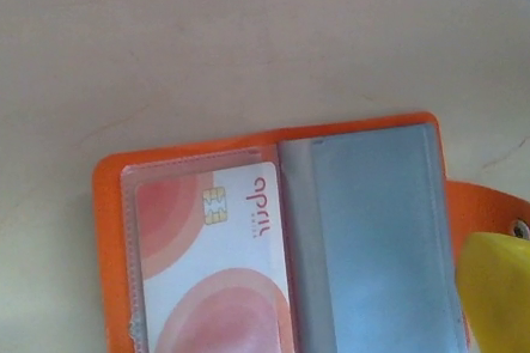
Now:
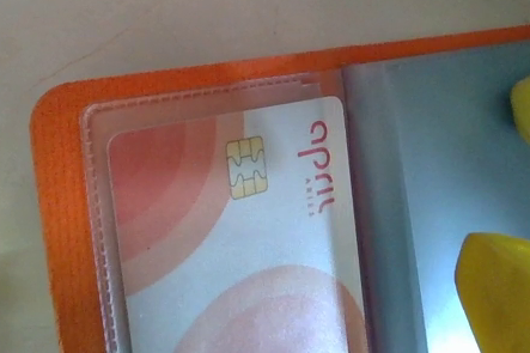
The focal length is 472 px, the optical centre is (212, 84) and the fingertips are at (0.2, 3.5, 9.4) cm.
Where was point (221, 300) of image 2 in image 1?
[198, 287]
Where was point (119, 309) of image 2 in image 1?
[139, 287]
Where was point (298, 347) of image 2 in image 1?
[246, 321]
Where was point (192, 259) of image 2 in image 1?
[181, 260]
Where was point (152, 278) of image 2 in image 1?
[159, 270]
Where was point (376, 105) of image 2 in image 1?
[299, 168]
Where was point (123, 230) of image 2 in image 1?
[143, 240]
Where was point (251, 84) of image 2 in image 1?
[219, 154]
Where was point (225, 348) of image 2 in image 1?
[200, 317]
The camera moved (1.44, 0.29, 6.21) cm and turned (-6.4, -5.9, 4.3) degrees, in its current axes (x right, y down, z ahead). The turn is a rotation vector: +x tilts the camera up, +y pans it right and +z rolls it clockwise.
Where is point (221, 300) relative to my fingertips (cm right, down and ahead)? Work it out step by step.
Same point in image 1: (198, 287)
Lens distortion: small
With the camera's turn undone = (198, 287) rotated by (6.4, 5.9, -4.3) degrees = (259, 226)
Shift in y = 226 - 300 = -74 px
Pixels from centre = 226 - 84 = 142 px
Depth = (focal length * move down - pixels from centre * move ahead) / shift = (472 * 0.29 - 142 * 6.21) / (-74) = (136.88 - 881.82) / (-74) = -744.94 / (-74) = 10.1 cm
Right of the camera = (x - centre x) * depth / focal length = (221 - 212) * 10.1 / 472 = 0.2 cm
Down from the camera = (y - centre y) * depth / focal length = (300 - 84) * 10.1 / 472 = 4.6 cm
From the fingertips = (right, down, depth) - fingertips = (0.2, 4.6, 10.1) - (0.2, 3.5, 9.4) = (0.0, 1.1, 0.7) cm
Between the fingers? maybe
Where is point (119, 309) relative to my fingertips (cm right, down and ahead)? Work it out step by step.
Same point in image 1: (139, 287)
Lens distortion: small
With the camera's turn undone = (139, 287) rotated by (6.4, 5.9, -4.3) degrees = (203, 229)
Shift in x = 203 - 119 = 84 px
Pixels from centre = 203 - 212 = -9 px
Depth = (focal length * move right - pixels from centre * move ahead) / shift = (472 * 1.44 - (-9) * 6.21) / 84 = (679.68 - (-55.89)) / 84 = 735.57 / 84 = 8.8 cm
Right of the camera = (x - centre x) * depth / focal length = (119 - 212) * 8.8 / 472 = -1.7 cm
Down from the camera = (y - centre y) * depth / focal length = (309 - 84) * 8.8 / 472 = 4.2 cm
From the fingertips = (right, down, depth) - fingertips = (-1.7, 4.2, 8.8) - (0.2, 3.5, 9.4) = (-1.9, 0.7, -0.6) cm
Between the fingers? yes
